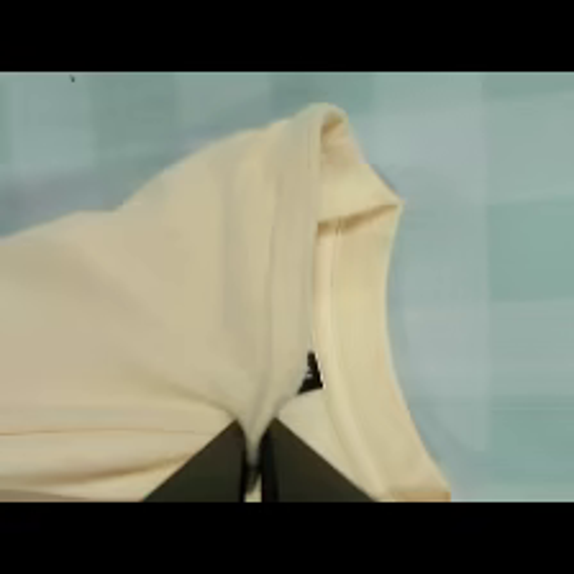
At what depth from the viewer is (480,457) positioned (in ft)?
0.821

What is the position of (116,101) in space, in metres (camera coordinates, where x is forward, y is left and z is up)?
(0.250, 0.056, 0.093)

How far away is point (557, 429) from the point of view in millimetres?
241

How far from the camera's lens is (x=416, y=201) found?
234 millimetres

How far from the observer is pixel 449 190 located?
23.1 cm

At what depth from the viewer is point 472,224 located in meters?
0.231

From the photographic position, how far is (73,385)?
253 mm

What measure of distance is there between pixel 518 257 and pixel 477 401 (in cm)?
6.1

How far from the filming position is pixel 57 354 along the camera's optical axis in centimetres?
25.1

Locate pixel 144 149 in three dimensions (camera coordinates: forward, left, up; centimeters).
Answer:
(25.2, 4.5, 7.3)

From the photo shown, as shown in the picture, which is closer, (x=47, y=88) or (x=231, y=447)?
(x=231, y=447)

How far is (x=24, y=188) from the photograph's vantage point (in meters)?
0.267

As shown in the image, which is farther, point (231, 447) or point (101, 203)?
point (101, 203)

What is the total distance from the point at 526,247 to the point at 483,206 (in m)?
0.023

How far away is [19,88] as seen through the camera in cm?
25.7

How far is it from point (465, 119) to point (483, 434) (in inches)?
5.05

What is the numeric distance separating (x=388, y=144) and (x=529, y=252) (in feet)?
0.227

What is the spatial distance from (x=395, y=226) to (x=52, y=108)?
156 millimetres

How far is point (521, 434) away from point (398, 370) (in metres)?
0.057

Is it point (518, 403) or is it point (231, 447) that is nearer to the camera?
point (231, 447)

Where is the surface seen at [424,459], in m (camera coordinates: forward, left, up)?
(0.249, -0.074, -0.060)
